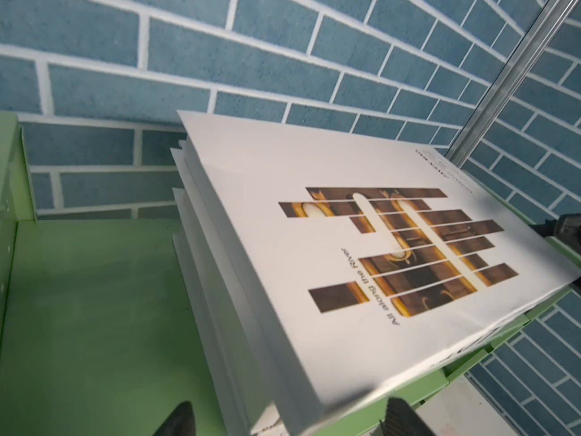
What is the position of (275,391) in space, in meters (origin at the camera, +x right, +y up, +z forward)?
(-0.005, -0.057, 0.101)

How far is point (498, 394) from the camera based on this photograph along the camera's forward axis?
0.66 m

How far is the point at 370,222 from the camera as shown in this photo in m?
0.18

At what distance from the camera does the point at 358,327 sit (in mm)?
115

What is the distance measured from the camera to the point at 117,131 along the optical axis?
0.862ft

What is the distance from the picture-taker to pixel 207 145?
175 mm

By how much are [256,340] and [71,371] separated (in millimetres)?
124

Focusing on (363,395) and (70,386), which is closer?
(363,395)

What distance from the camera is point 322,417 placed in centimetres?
8.8

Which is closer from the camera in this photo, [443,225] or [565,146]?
[443,225]

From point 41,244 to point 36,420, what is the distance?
12.0 cm

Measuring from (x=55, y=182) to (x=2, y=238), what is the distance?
0.14 meters

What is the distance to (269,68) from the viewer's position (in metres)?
0.31

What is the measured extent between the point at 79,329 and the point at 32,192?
0.10 metres

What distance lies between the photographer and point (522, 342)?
2.046ft

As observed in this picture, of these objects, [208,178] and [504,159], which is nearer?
[208,178]

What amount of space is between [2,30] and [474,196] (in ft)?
1.19

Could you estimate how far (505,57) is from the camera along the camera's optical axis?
22.71 inches

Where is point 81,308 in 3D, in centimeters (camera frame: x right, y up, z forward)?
(-13.5, -5.5, 19.2)

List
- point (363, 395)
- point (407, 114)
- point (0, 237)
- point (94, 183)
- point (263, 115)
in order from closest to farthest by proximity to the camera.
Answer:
point (363, 395), point (0, 237), point (94, 183), point (263, 115), point (407, 114)

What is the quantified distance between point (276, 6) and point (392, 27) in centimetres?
16.5

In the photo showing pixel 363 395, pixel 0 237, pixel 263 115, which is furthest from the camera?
pixel 263 115

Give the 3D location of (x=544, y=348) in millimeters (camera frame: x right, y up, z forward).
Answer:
(516, -248, 595)
